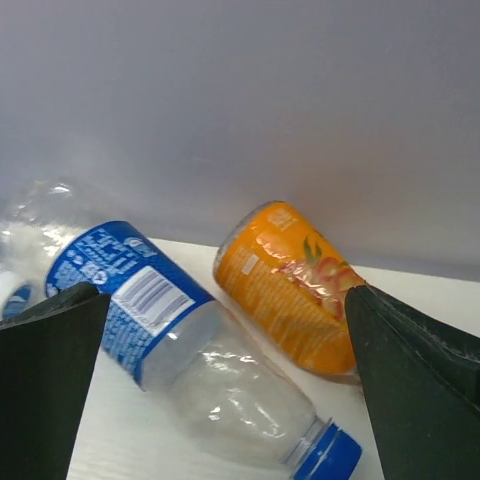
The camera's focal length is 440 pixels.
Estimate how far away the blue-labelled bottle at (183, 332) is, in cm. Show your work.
Physical size ≈ 5.3 cm
Opposite edges: (137, 382), (214, 300)
Size in the image = √((214 − 137)² + (382 − 300)²) = 112 px
Distance from the camera = focal length × physical size ÷ size in the image = 440 × 5.3 ÷ 112 = 20.8 cm
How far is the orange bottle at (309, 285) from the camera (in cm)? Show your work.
Physical size ≈ 5.4 cm
Opposite edges: (264, 329), (340, 255)
Size in the image = √((340 − 264)² + (329 − 255)²) = 106 px
Distance from the camera = focal length × physical size ÷ size in the image = 440 × 5.4 ÷ 106 = 22.4 cm
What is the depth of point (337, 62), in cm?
17.3
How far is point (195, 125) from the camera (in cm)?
21.1
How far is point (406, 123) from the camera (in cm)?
19.1
